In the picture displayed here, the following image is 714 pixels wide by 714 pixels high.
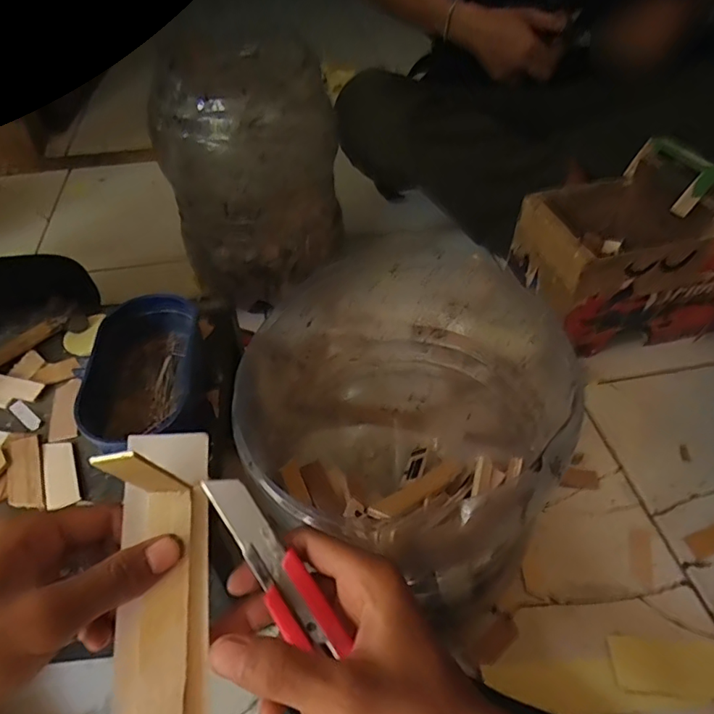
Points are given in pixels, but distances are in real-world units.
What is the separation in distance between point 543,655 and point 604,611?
0.084 metres

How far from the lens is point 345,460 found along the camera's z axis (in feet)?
1.996

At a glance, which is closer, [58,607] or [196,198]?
[58,607]

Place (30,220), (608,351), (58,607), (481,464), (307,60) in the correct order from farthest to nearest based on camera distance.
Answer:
(30,220), (608,351), (307,60), (481,464), (58,607)

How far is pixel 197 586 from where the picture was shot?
26.1cm

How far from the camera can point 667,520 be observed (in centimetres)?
57.3

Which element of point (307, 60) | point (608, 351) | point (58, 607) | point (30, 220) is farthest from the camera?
point (30, 220)

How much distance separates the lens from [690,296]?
69.9 centimetres

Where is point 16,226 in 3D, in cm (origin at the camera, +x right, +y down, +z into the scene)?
(-66.0, -25.3, 100.3)

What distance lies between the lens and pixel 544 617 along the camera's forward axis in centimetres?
51.3

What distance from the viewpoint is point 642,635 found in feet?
1.643

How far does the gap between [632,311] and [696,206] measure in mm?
141

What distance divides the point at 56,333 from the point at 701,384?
2.501ft

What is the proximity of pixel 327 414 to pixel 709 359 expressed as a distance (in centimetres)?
52.4

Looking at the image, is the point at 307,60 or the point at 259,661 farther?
the point at 307,60

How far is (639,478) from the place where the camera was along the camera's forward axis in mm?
604

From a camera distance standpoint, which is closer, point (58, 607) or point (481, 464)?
point (58, 607)

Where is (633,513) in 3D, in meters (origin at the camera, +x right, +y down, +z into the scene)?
(0.305, 0.173, 0.579)

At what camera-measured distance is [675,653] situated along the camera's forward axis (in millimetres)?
476

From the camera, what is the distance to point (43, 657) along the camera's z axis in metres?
0.208

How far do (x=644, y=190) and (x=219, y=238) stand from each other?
59.2cm

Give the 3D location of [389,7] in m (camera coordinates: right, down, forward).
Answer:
(0.055, -0.594, 0.883)

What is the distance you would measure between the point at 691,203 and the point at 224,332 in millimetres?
540
